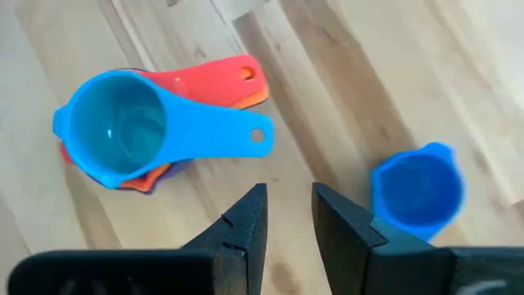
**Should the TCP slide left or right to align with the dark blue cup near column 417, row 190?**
right

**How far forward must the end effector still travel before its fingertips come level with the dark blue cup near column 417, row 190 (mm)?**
85

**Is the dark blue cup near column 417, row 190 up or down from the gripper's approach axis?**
down

